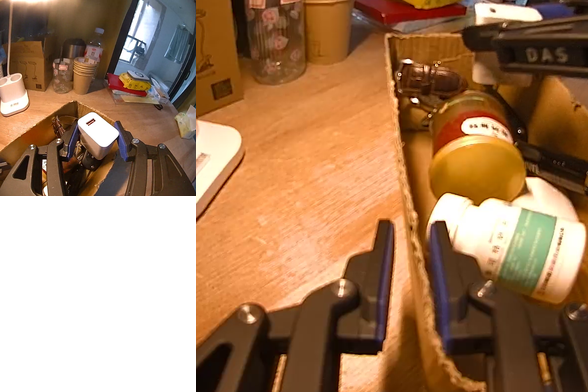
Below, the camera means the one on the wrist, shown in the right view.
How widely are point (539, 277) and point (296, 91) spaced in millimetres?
279

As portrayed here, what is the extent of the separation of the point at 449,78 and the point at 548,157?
0.087 metres

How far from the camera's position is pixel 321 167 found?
0.219m

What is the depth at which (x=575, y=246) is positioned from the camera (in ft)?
0.368

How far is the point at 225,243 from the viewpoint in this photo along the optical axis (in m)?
0.168

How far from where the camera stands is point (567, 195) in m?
0.179

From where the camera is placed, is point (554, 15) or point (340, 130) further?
point (340, 130)

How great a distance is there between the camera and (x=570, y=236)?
11.6cm

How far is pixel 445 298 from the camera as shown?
79 mm

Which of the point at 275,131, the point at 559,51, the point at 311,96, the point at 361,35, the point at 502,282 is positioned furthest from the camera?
the point at 361,35

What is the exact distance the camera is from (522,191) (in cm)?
16.5

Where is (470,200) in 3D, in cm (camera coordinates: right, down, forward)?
(4.2, 0.3, 15.9)

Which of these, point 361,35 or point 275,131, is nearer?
point 275,131

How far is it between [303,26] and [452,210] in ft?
0.859

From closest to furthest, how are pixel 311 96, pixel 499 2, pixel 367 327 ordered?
pixel 367 327
pixel 311 96
pixel 499 2

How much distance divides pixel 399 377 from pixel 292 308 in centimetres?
7.8

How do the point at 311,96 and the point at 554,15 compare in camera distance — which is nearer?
the point at 554,15

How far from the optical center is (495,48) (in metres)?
0.130

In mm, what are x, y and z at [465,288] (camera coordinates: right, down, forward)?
(20, 27, 82)

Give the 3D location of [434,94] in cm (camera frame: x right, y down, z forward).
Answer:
(2.9, -7.1, 20.3)

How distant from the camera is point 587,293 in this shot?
15.1 cm

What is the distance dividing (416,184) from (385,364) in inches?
4.71
